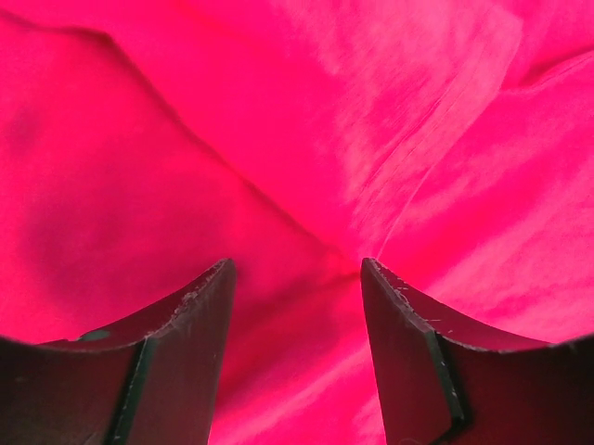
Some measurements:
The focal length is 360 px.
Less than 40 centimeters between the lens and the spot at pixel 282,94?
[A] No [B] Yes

[B] Yes

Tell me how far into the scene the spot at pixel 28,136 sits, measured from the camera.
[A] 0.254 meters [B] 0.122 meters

[B] 0.122 meters

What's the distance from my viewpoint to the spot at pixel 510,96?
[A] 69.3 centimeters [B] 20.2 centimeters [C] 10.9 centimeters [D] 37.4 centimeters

[B] 20.2 centimeters

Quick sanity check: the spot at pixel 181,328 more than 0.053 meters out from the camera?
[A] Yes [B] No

[A] Yes

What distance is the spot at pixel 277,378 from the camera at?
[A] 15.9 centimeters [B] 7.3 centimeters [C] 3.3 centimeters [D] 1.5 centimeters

[A] 15.9 centimeters

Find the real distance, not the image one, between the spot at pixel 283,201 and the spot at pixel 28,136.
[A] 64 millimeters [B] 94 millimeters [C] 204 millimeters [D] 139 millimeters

[B] 94 millimeters

